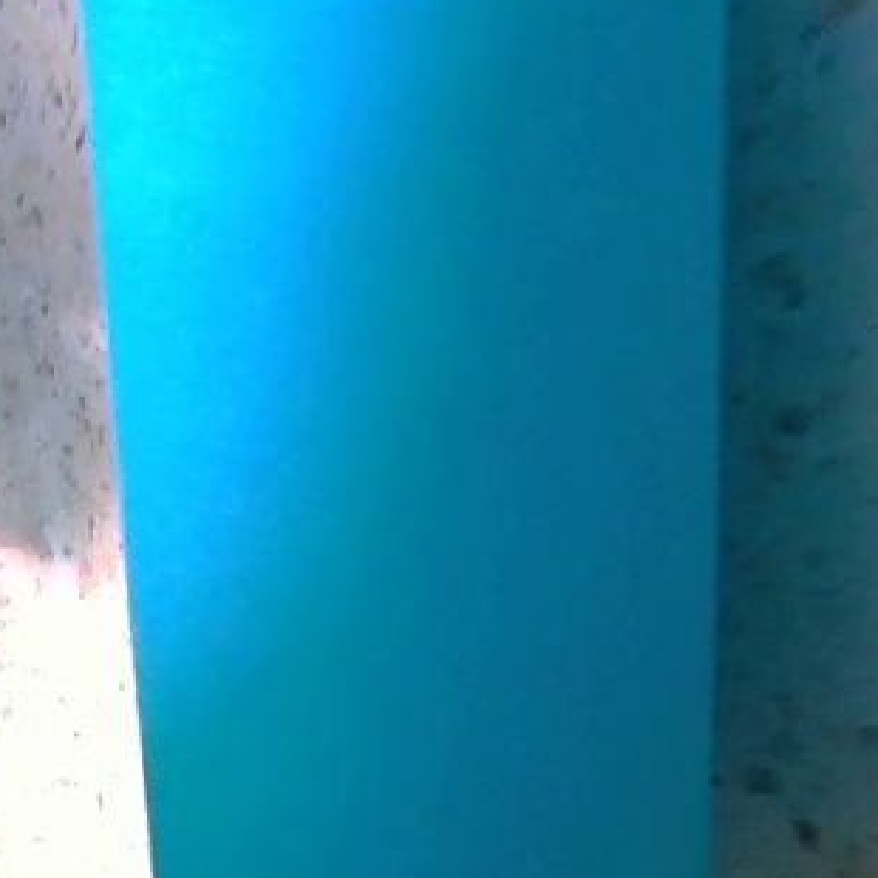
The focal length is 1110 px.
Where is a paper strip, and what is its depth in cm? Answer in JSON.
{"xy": [414, 443], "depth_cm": 5.9}
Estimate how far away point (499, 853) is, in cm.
6.3
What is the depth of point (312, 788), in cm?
6.2
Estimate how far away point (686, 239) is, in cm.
5.9
